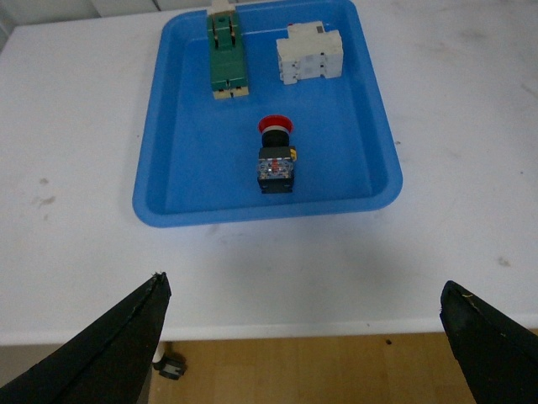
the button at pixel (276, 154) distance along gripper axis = 24.1 centimetres
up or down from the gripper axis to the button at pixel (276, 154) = down
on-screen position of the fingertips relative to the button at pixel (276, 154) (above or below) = below
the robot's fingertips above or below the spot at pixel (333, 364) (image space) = above
